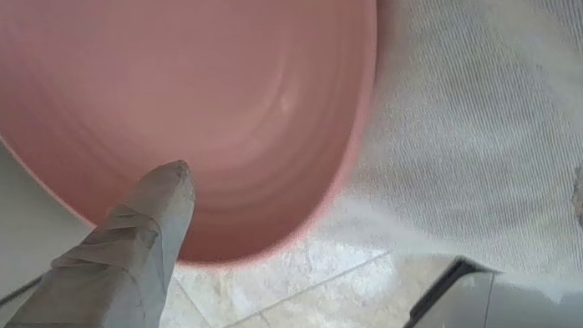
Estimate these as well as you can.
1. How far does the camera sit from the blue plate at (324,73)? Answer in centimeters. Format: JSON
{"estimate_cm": null}
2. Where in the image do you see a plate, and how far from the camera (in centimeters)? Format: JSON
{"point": [142, 32], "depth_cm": 21.8}
